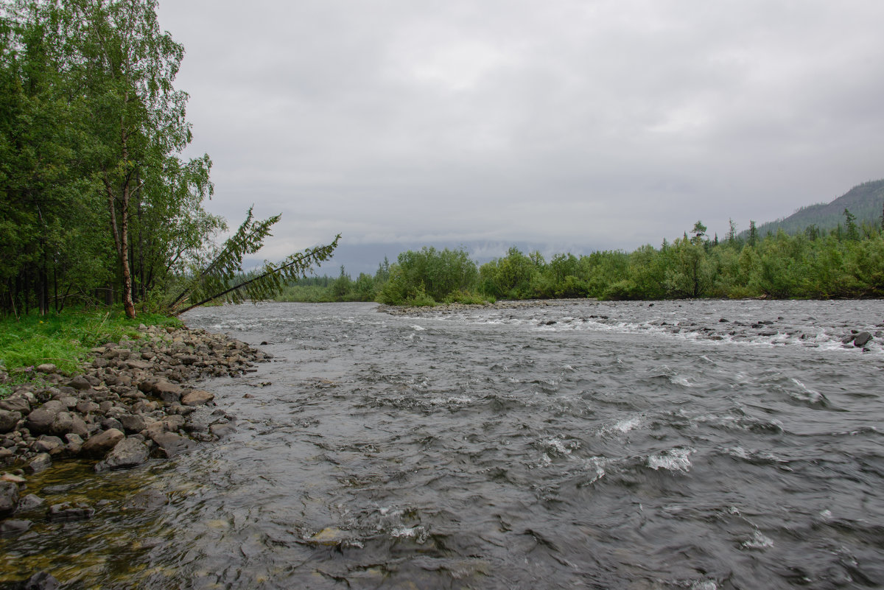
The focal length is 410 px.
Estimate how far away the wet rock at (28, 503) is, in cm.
508.2
